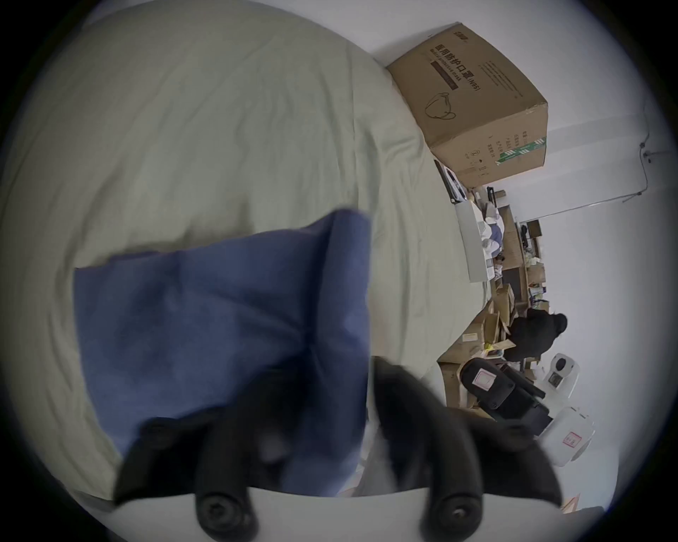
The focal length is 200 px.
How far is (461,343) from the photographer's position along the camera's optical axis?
108.5cm

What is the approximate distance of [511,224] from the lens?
1197 mm

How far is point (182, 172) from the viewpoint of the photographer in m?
0.12

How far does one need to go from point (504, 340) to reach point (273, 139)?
1714 millimetres

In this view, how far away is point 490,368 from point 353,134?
368mm

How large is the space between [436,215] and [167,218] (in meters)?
0.50

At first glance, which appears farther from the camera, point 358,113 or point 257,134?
point 358,113

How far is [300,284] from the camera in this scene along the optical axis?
0.11 meters

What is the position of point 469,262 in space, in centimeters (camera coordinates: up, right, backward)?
(3.2, 43.2, -57.6)

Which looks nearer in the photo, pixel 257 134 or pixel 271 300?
pixel 271 300

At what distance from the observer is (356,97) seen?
31.8 centimetres

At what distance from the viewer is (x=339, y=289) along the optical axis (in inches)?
3.52

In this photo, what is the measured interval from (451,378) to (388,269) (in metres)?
1.22

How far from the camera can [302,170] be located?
0.20 meters

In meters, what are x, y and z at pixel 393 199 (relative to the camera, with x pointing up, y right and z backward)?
(0.119, 0.090, -0.310)

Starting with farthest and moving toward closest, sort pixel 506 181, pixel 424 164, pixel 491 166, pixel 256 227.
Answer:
pixel 506 181 → pixel 491 166 → pixel 424 164 → pixel 256 227

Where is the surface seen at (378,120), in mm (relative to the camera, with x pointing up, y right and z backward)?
(330, 86, -351)

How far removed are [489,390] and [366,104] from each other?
0.53 meters

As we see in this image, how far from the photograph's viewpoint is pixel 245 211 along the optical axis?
15.6 centimetres

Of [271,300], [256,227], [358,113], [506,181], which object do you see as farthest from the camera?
[506,181]

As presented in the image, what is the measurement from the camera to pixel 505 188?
1.89m

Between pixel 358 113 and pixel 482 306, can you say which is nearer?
pixel 358 113

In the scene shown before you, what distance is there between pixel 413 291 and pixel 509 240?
1.55m
